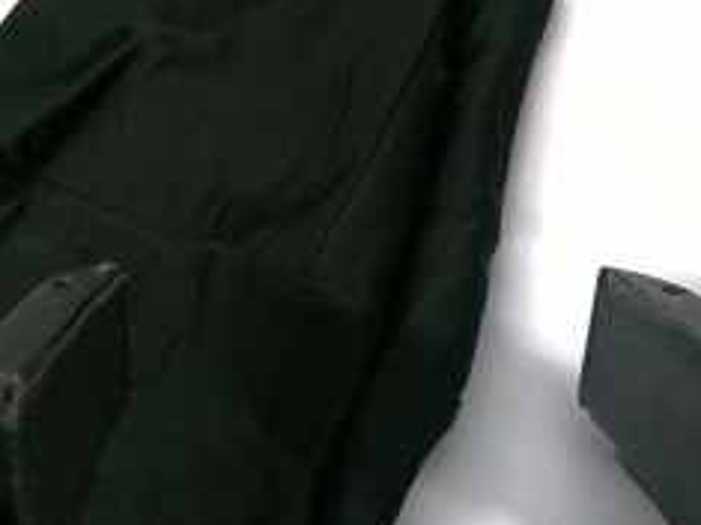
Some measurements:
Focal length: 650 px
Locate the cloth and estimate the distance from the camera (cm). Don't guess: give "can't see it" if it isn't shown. (258, 195), 13.8 cm
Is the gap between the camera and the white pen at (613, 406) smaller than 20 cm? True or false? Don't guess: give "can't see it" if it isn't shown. can't see it
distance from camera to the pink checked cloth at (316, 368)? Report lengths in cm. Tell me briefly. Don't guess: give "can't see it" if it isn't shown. can't see it
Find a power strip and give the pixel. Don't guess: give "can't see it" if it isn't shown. can't see it
